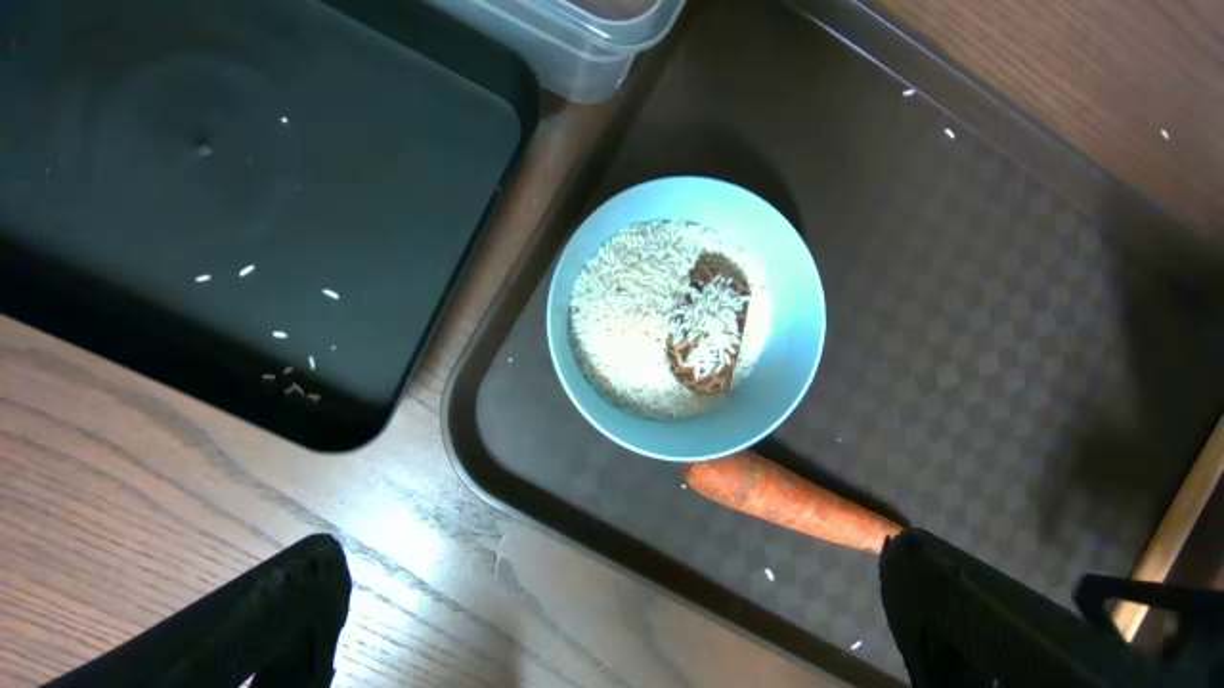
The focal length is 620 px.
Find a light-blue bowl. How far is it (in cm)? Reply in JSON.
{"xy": [695, 199], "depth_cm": 28.3}
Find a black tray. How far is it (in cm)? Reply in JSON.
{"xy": [1008, 409], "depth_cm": 33.4}
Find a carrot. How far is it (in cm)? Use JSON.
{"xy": [741, 480], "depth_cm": 28.6}
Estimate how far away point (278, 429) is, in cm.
26.8
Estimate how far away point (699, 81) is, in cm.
30.7
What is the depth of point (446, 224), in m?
0.293
